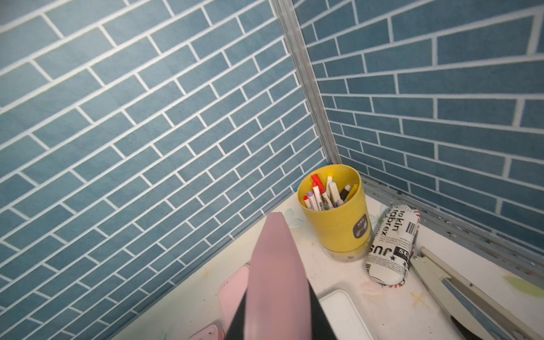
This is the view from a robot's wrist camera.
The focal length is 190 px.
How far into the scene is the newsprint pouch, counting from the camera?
About 344 millimetres
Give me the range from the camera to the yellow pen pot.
About 321 millimetres
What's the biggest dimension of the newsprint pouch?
About 159 millimetres
